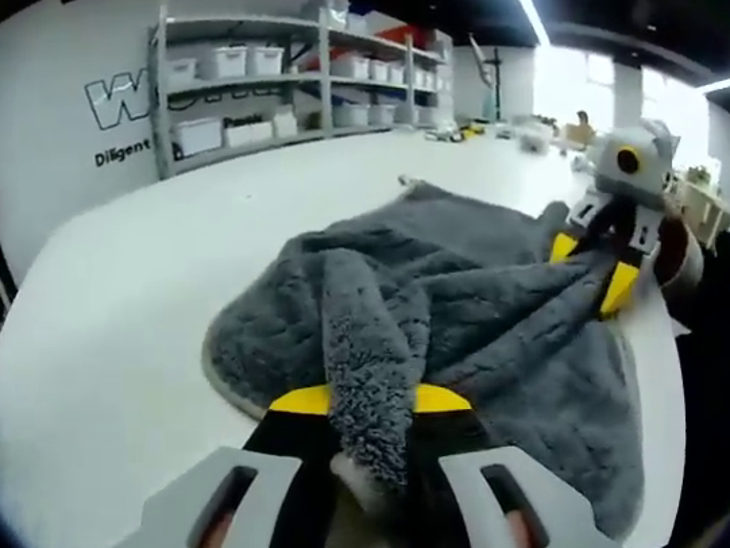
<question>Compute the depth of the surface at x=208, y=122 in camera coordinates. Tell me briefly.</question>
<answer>Close to 1.79 meters.</answer>
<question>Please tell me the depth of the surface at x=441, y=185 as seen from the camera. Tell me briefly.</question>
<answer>0.49 meters.</answer>
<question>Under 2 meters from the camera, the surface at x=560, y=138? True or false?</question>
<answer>False.</answer>
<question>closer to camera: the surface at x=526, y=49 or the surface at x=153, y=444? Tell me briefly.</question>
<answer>The surface at x=153, y=444 is closer.</answer>
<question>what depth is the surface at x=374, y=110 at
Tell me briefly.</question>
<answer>The surface at x=374, y=110 sits about 3.07 meters away.</answer>
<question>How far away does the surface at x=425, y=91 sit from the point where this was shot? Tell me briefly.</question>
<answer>The depth is 3.48 meters.</answer>
